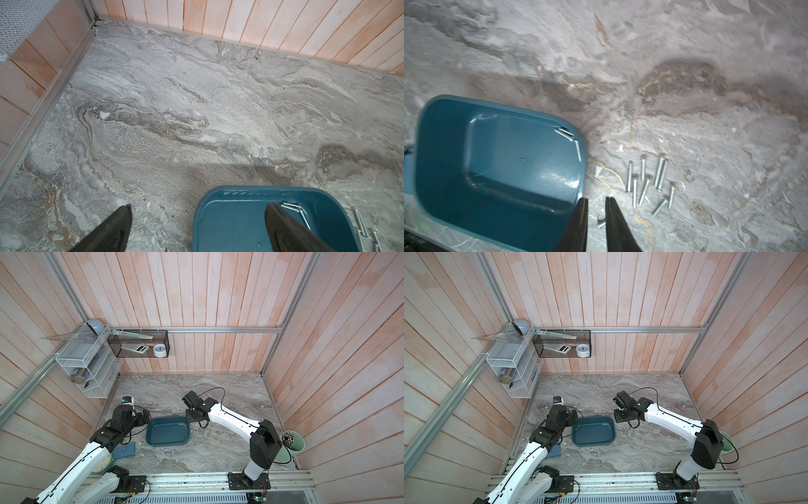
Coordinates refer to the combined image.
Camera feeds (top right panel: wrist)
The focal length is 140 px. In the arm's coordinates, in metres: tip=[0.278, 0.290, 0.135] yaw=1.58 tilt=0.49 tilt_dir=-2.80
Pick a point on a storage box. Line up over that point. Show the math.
Storage box: at (502, 166)
Going straight down, the gripper lands at: (614, 159)
Error right in the picture ≈ -0.194 m
Error up in the picture ≈ -0.019 m
Picture right, in the arm's axes = (cos(yaw), sin(yaw)) = (cos(1.58), sin(1.58)) = (-0.009, 1.000)
Picture up, in the arm's axes = (-sin(yaw), cos(yaw)) = (-1.000, -0.009)
Move = error right × picture right + error up × picture up = -0.194 × (-0.009, 1.000) + (-0.019) × (-1.000, -0.009) = (0.021, -0.194) m
New position = tip + move = (0.278, 0.290) + (0.021, -0.194) = (0.299, 0.096) m
Distance to move = √(0.021² + (-0.194)²) = 0.195 m
Lined up before moving (within 0.02 m)? 0.195 ≥ 0.02, so no
